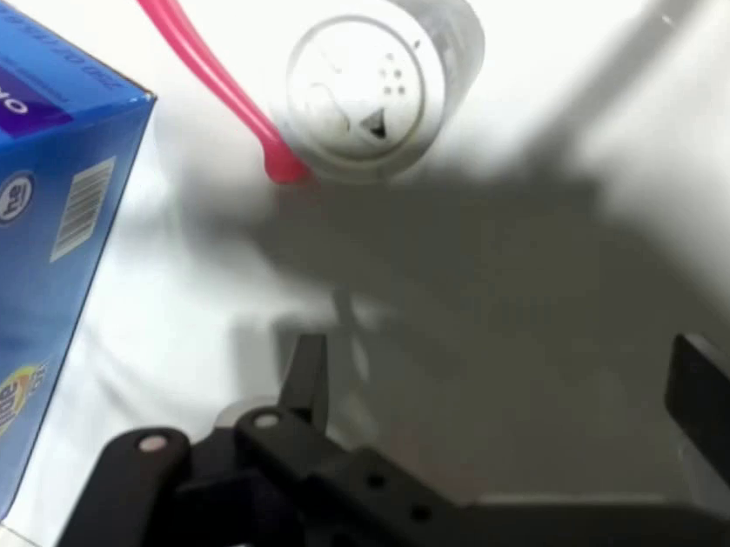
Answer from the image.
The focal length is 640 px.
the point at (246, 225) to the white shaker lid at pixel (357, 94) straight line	13.9 centimetres
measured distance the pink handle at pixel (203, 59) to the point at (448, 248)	11.7 centimetres
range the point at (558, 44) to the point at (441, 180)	6.2 centimetres
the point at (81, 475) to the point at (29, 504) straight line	5.0 centimetres
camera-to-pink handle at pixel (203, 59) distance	23.9 centimetres
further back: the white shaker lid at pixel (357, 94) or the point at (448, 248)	the point at (448, 248)
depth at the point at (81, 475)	36.2 centimetres
